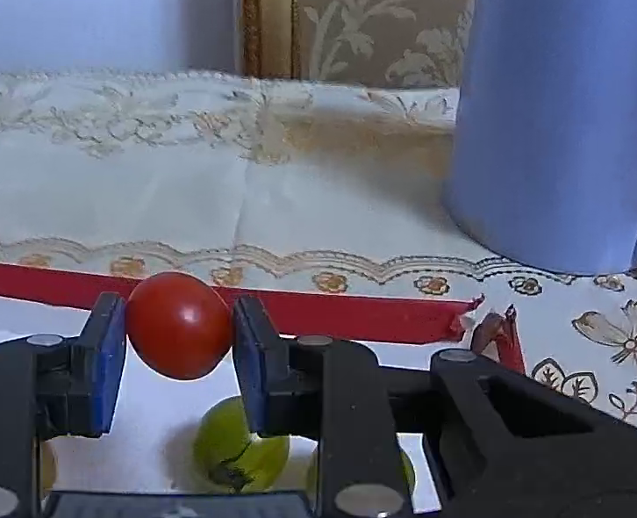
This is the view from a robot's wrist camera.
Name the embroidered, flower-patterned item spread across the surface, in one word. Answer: Tablecloth
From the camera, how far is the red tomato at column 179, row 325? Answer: 136 millimetres.
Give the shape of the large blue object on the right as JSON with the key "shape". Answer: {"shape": "cylinder"}
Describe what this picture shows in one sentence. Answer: A black robotic gripper holds a small red tomato above a white area edged with red tape, with green fruit below and a blue cylindrical object standing on a floral tablecloth behind.
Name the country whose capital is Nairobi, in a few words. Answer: Kenya, in East Africa
